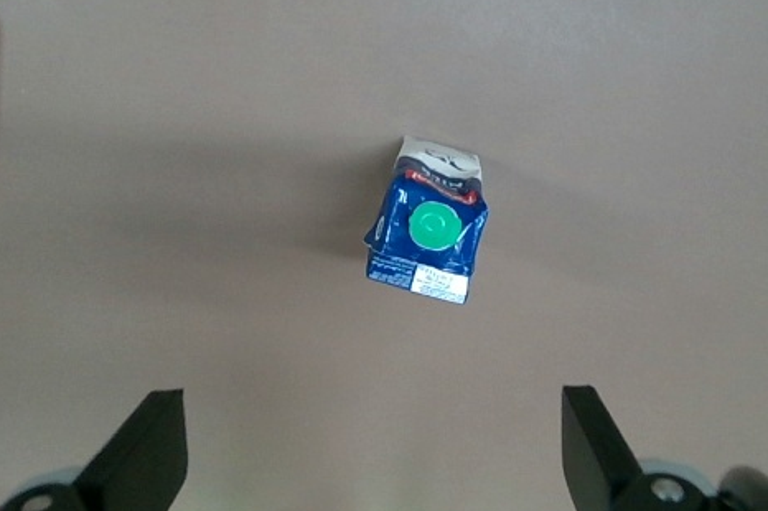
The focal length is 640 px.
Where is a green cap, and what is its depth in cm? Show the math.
Position in the image: (435, 228)
Opposite edges: (409, 225), (462, 225)
Apparent size = 462 − 409 = 53 px
Real size ≈ 3.6 cm
Distance = focal length × real size ÷ apparent size = 640 × 3.6 ÷ 53 = 43.5 cm
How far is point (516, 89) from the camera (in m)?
0.613
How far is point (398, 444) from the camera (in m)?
0.670
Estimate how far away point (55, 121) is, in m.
0.616
